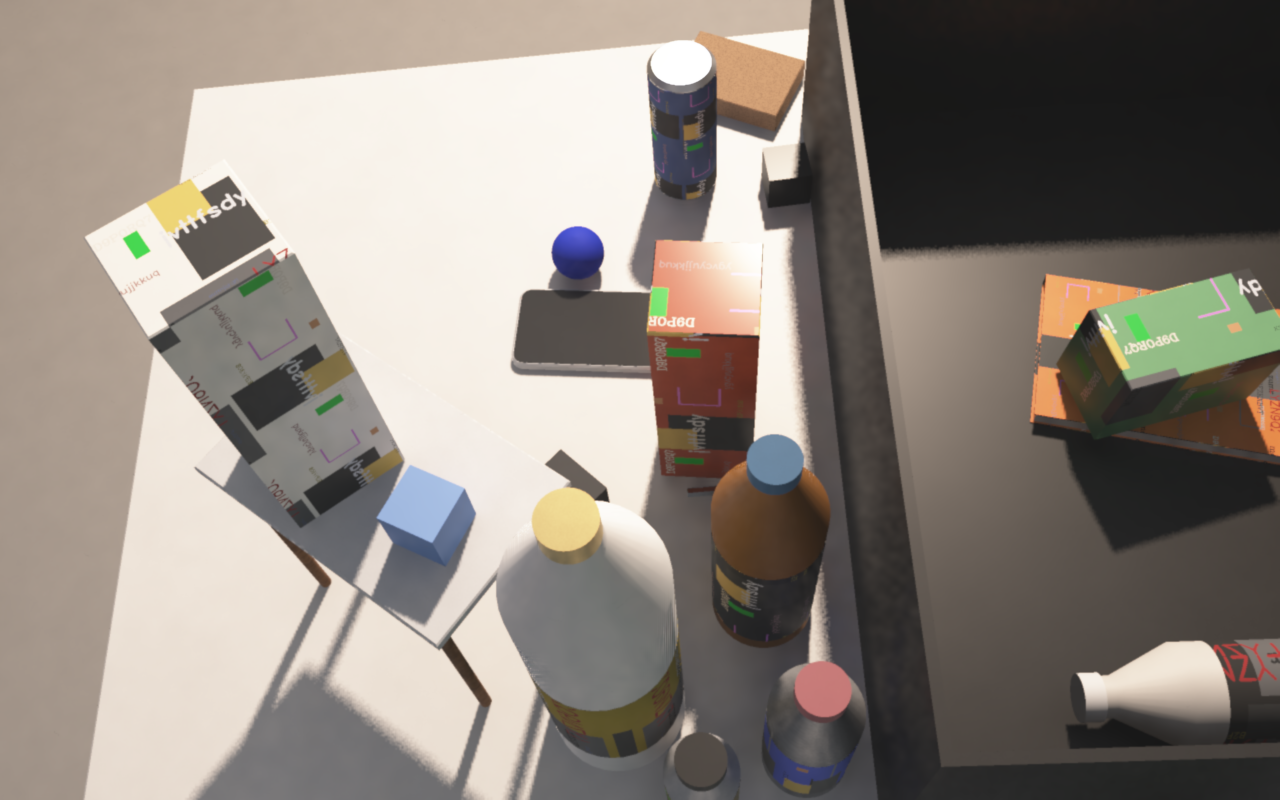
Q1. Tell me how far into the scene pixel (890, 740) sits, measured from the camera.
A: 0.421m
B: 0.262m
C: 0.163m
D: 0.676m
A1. D

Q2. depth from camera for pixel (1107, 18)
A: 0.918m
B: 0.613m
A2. A

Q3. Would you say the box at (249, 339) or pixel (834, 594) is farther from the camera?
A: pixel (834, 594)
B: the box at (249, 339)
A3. A

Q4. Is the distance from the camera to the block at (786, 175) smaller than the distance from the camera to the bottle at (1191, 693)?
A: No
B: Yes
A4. A

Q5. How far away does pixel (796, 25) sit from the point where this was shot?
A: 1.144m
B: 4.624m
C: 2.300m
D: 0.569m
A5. C

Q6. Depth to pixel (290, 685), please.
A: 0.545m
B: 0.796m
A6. B

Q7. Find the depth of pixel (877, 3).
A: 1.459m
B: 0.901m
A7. B

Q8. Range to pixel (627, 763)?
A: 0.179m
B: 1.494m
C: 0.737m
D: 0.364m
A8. C

